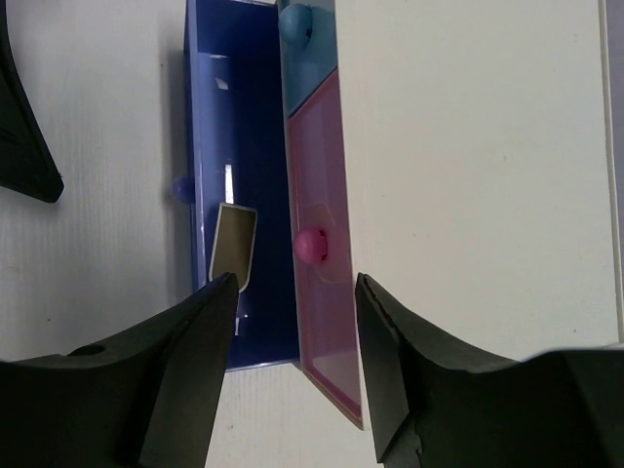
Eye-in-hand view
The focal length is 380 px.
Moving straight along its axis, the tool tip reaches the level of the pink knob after 3.5 cm.
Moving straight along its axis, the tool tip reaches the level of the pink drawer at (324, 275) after 2.3 cm.
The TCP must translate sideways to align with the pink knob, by 0.5 cm to the right.
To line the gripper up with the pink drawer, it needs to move 1.2 cm to the right.
